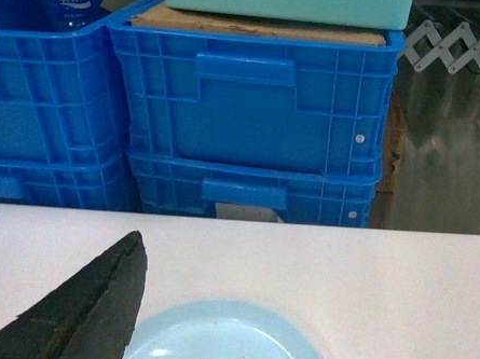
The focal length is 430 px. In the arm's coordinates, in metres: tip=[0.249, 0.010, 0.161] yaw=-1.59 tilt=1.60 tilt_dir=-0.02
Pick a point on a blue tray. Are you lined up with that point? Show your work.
Blue tray: at (223, 356)
Going straight down, the gripper lands: below the picture
Gap right in the picture ~ -0.055 m
Gap up in the picture ~ 0.151 m
Picture right, in the arm's axes = (cos(yaw), sin(yaw)) = (cos(-1.59), sin(-1.59)) = (-0.019, -1.000)
Picture up, in the arm's axes = (-sin(yaw), cos(yaw)) = (1.000, -0.019)
Move = gap right * picture right + gap up * picture up = -0.055 * (-0.019, -1.000) + 0.151 * (1.000, -0.019) = (0.152, 0.052) m
Goal = tip + move = (0.249, 0.010) + (0.152, 0.052) = (0.401, 0.062) m
Length of the move = sqrt(0.152**2 + 0.052**2) = 0.161 m
Lined up (within 0.02 m)? 0.161 >= 0.02, so no
